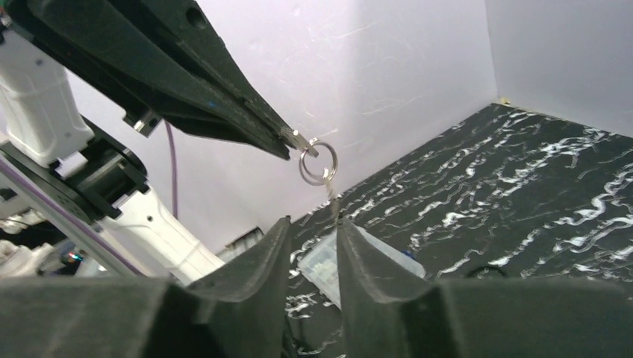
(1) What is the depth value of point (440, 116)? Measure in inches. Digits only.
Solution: 33.7
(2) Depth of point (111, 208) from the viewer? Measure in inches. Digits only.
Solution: 15.3
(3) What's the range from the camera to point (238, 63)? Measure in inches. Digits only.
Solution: 26.0
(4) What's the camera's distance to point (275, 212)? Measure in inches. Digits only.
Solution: 32.9
